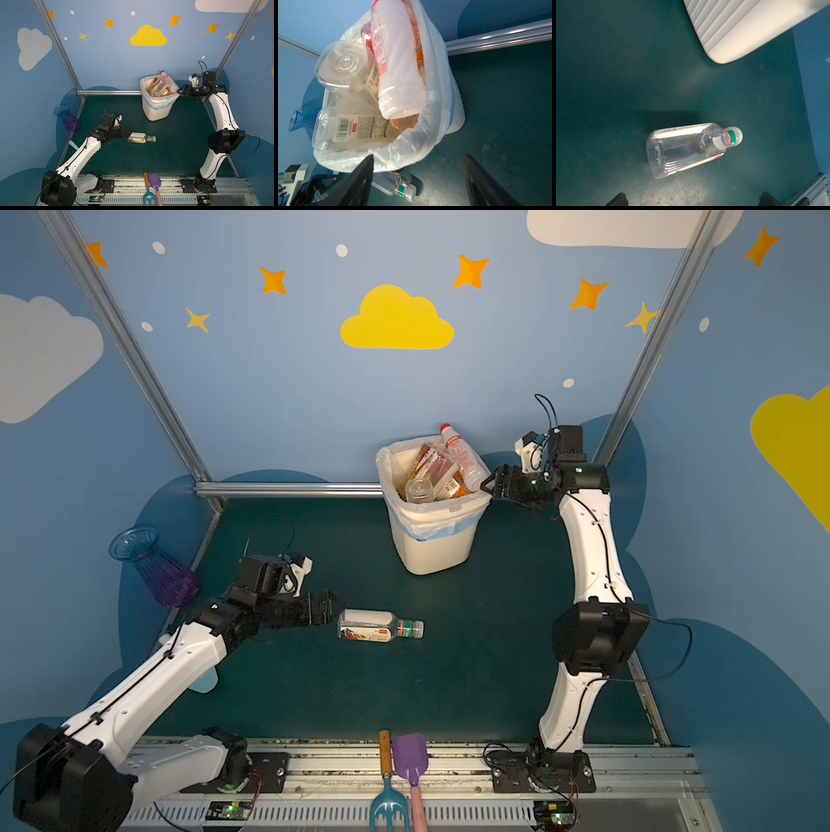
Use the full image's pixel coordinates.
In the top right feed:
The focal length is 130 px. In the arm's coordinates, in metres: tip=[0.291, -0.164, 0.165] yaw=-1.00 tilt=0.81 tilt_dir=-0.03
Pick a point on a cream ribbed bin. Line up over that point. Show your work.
Cream ribbed bin: at (742, 21)
Where the gripper would land: (645, 167)
Offset right in the picture ≈ 0.117 m
Offset up in the picture ≈ 0.219 m
Picture right, in the arm's axes = (cos(yaw), sin(yaw)) = (cos(-1.00), sin(-1.00)) = (0.540, -0.841)
Picture up, in the arm's axes = (-sin(yaw), cos(yaw)) = (0.841, 0.540)
Move = offset right × picture right + offset up × picture up = 0.117 × (0.540, -0.841) + 0.219 × (0.841, 0.540) = (0.247, 0.020) m
Target = tip + move = (0.291, -0.164) + (0.247, 0.020) = (0.538, -0.144) m
Distance to move = √(0.247² + 0.020²) = 0.248 m
Lined up already (within 0.02 m)? 0.248 ≥ 0.02, so no
